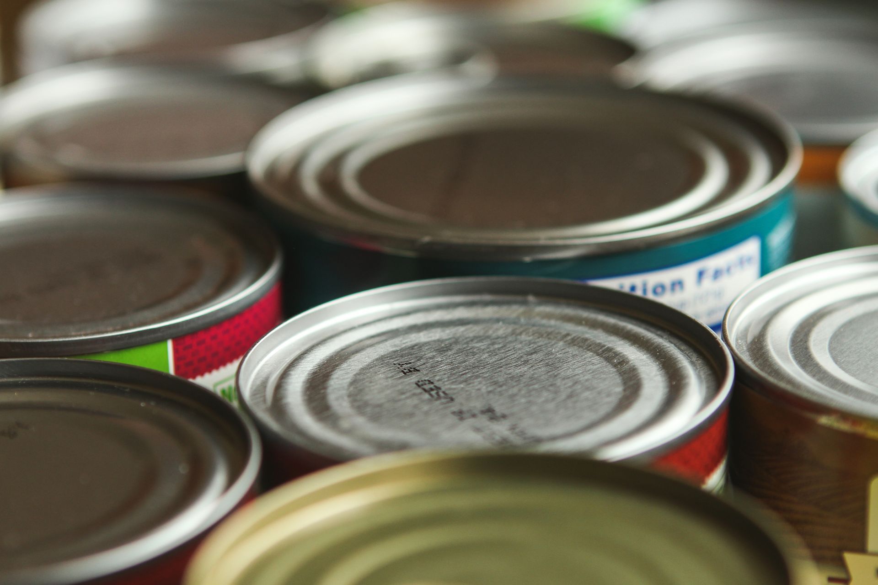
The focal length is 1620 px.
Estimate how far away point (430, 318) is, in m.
0.26
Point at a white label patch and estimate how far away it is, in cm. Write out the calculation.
Position in the image: (698, 281)
Edge pixels: (589, 283), (759, 271)
Apparent span = sqrt((759 - 589)^2 + (283 - 271)^2) = 170 px
Physical span: about 2.9 cm
Depth = focal length * physical span / apparent span = 1620 * 2.9 / 170 = 27.6 cm
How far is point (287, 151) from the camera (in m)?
0.33
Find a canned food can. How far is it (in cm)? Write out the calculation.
Position in the image: (529, 189)
Edge pixels: (253, 176), (789, 198)
Apparent span = sqrt((789 - 253)^2 + (198 - 176)^2) = 536 px
Physical span: about 10.0 cm
Depth = focal length * physical span / apparent span = 1620 * 10.0 / 536 = 30.2 cm
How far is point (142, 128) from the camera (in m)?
0.36
